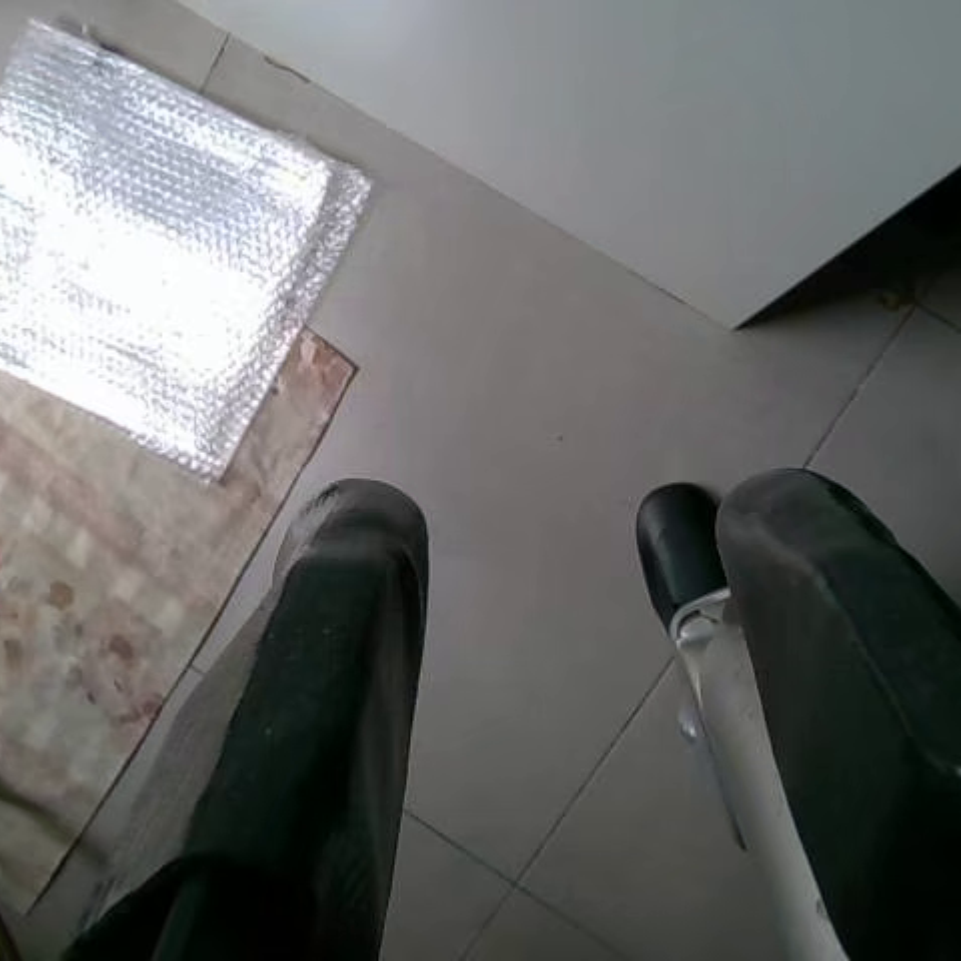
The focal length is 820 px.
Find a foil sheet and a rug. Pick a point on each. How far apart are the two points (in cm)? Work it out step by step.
Foil sheet: at (137, 241), depth ≈ 69.2 cm
Rug: at (15, 603), depth ≈ 75.7 cm
Offset across the image ≈ 35.2 cm
Depth offset = 75.7 - 69.2 = 6.5 cm
Total distance = √(offset across the image² + depth offset²) = √(35.2² + 6.5²) = 35.8 cm
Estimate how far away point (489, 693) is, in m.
0.70
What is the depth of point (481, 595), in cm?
69.3
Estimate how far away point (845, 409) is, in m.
0.64
